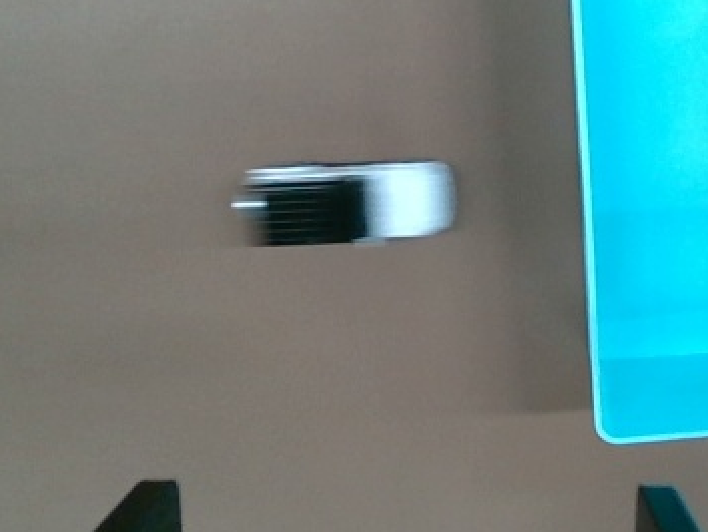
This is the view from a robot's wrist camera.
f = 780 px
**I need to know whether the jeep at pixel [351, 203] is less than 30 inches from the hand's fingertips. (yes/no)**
yes

